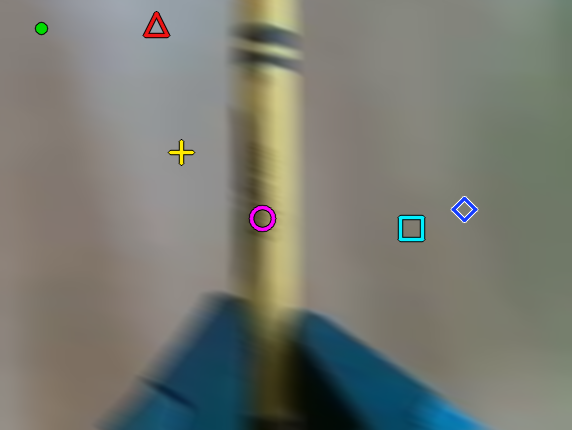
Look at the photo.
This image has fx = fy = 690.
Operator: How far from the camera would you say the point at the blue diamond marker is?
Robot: 21.1 cm.
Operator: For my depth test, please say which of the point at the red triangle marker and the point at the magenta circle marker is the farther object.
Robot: The point at the red triangle marker.
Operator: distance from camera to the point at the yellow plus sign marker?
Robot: 20.1 cm.
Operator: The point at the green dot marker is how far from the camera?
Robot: 20.0 cm.
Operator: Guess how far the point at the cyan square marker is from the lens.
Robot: 20.8 cm.
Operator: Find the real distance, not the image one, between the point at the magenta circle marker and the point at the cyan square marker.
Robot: 12.0 cm.
